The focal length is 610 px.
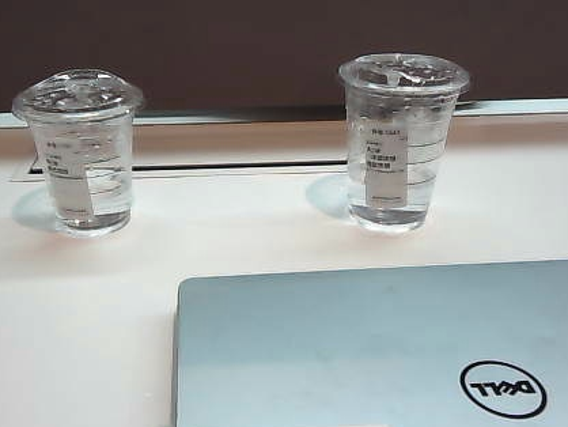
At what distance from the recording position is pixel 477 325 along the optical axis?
14.47 inches

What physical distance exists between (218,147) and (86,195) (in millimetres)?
229

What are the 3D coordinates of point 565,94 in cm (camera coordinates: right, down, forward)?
(33.8, -14.3, 77.0)

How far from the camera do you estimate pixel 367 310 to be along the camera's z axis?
0.376m

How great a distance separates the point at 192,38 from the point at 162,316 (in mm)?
384

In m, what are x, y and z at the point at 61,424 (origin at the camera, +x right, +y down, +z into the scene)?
(-0.115, 0.110, 0.315)

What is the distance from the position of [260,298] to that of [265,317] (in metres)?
0.020

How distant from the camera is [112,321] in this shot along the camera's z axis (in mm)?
392

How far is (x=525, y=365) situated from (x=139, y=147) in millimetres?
465

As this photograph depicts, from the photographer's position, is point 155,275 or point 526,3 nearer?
point 155,275

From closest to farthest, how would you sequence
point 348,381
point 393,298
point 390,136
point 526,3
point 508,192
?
point 348,381
point 393,298
point 390,136
point 508,192
point 526,3

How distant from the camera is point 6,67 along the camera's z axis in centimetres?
66.9

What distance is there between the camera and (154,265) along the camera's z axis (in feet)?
1.487

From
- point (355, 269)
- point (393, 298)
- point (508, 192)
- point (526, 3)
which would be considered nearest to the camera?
point (393, 298)

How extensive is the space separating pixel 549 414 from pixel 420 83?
0.244m

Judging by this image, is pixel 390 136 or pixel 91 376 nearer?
pixel 91 376

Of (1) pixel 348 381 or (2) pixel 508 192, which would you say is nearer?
(1) pixel 348 381

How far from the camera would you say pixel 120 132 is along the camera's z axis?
0.459 m

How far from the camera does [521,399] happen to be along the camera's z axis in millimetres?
316

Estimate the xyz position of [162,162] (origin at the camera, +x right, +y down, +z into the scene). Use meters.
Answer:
(-0.127, -0.053, 0.635)

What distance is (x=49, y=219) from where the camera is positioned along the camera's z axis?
0.515 meters

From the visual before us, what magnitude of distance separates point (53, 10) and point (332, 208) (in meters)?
0.373

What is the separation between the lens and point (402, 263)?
465 mm
